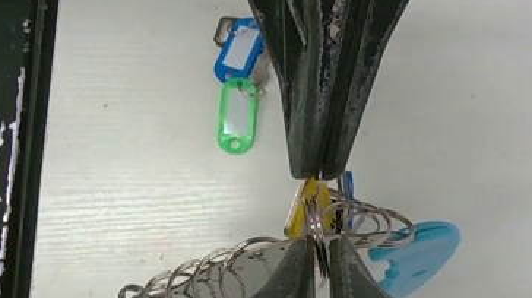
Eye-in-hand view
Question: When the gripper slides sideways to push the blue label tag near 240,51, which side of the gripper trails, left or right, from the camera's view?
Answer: Right

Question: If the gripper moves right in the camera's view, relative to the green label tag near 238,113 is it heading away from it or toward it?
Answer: Away from it

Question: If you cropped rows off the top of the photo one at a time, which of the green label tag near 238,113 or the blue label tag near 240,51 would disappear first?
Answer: The blue label tag

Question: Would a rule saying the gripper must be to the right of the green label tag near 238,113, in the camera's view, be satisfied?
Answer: Yes

